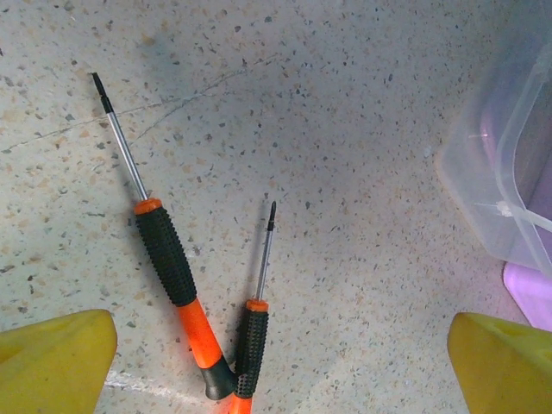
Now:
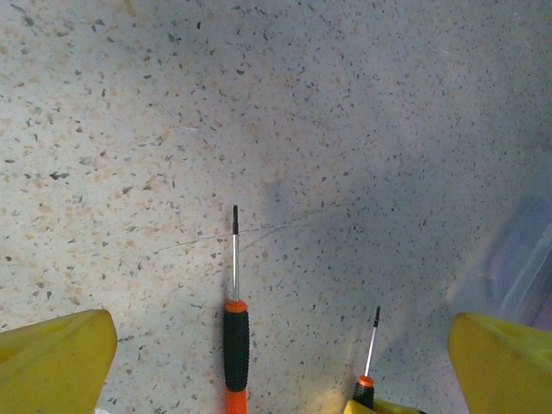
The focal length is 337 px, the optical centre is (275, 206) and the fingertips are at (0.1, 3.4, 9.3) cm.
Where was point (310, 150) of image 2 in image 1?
out of view
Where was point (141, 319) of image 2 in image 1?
[17, 242]
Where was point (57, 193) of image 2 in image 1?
out of view
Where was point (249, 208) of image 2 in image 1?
[136, 76]
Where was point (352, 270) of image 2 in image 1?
[307, 145]
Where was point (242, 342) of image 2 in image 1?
[175, 249]
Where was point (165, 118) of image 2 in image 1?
out of view
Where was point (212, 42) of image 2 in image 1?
out of view
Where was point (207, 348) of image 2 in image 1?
[129, 265]
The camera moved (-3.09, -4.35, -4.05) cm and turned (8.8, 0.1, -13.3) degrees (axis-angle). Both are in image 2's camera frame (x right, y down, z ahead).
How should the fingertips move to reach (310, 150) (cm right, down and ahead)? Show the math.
Same point in image 1: out of view, so can't triangulate
Depth by eye ≈ 20.1 cm
Right of the camera = (x − centre x) × depth ÷ focal length = (310 − 275) × 20.1 ÷ 337 = 2.1 cm
Down from the camera = (y − centre y) × depth ÷ focal length = (150 − 206) × 20.1 ÷ 337 = -3.3 cm
From the fingertips = (right, down, depth) − fingertips = (2.1, -3.3, 20.1) − (0.1, 3.4, 9.3) = (2.0, -6.7, 10.8) cm
Between the fingers? no
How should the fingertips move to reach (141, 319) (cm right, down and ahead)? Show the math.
Same point in image 1: (17, 242)
Lens distortion: small
Corrected for the turn = (17, 242) rotated by (-8.8, -0.1, 13.3) degrees = (5, 233)
Disparity in x = 5 − 141 = -136 px
Pixels from centre = 5 − 275 = -270 px
Depth = (focal length × move right − pixels from centre × move ahead) ÷ disparity = (337 × (-3.09) − (-270) × (-4.05)) ÷ (-136) = (-1041.33 − 1093.5) ÷ (-136) = -2134.83 ÷ (-136) = 15.7 cm
Right of the camera = (x − centre x) × depth ÷ focal length = (141 − 275) × 15.7 ÷ 337 = -6.2 cm
Down from the camera = (y − centre y) × depth ÷ focal length = (319 − 206) × 15.7 ÷ 337 = 5.3 cm
From the fingertips = (right, down, depth) − fingertips = (-6.2, 5.3, 15.7) − (0.1, 3.4, 9.3) = (-6.3, 1.9, 6.4) cm
Between the fingers? no
